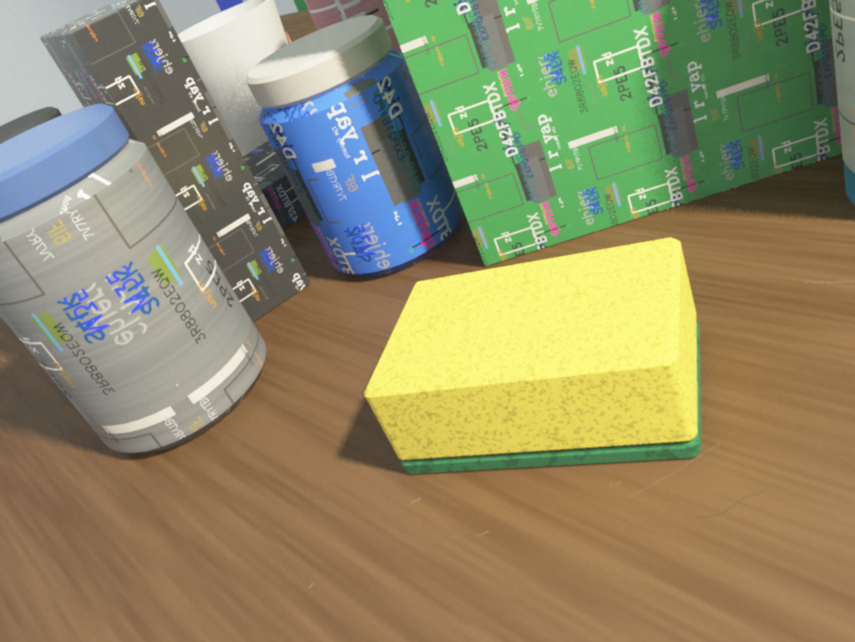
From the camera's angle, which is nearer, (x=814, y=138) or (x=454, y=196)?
(x=814, y=138)

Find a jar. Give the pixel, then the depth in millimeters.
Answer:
(118,286), 287 millimeters

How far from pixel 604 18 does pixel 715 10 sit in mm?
42

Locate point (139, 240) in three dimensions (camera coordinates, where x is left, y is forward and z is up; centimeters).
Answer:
(10.9, 29.0, 3.1)

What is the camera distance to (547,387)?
8.61 inches

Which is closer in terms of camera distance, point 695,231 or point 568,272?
point 568,272

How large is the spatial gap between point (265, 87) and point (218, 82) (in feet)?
0.758

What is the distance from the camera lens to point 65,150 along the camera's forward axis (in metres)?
0.269

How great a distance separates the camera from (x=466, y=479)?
249 millimetres

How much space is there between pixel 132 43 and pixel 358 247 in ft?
0.436

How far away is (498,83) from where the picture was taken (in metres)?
0.308

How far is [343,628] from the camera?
21.9 cm

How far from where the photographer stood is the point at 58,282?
0.914 feet

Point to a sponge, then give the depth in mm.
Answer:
[545, 364], 218 mm

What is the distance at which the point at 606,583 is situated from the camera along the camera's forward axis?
199mm

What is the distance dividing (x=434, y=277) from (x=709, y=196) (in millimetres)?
128

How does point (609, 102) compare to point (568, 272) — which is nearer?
point (568, 272)

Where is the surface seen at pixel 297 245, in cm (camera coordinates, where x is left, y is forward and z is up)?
(7.8, 45.9, 4.5)

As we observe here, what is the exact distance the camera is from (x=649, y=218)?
1.106ft
